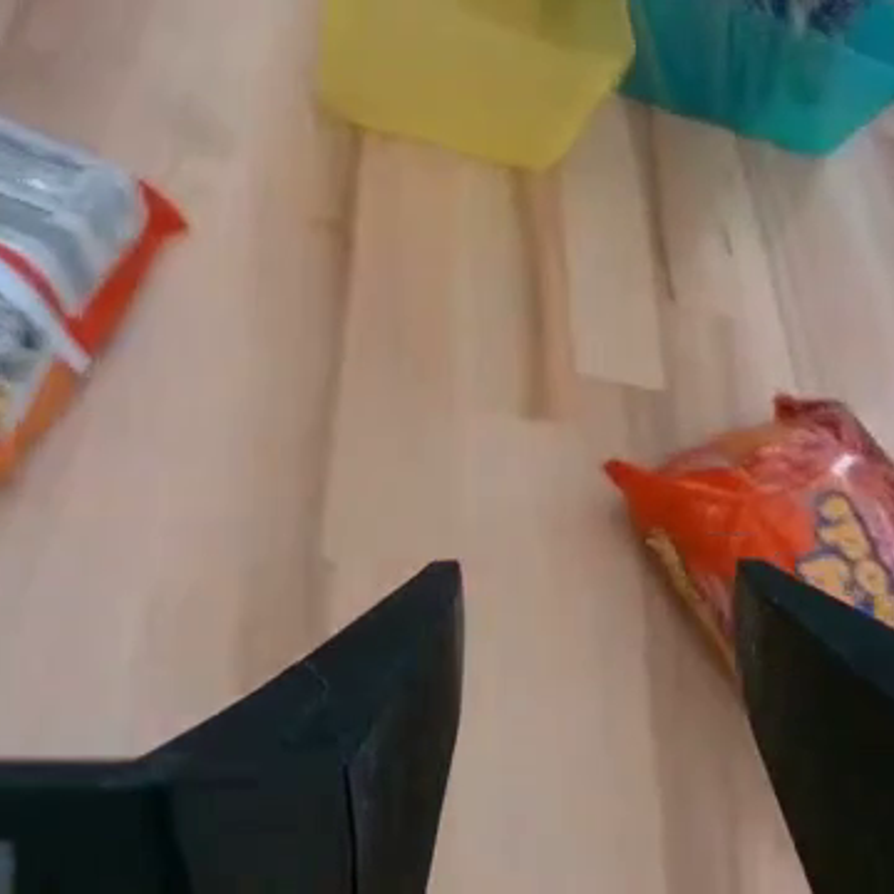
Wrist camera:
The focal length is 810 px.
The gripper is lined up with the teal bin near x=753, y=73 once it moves 10.4 cm to the right and 9.3 cm up.
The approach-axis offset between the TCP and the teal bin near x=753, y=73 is 36.2 cm.
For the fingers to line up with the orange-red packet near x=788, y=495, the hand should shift 7.7 cm to the right.
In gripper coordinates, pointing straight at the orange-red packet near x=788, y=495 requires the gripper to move down.
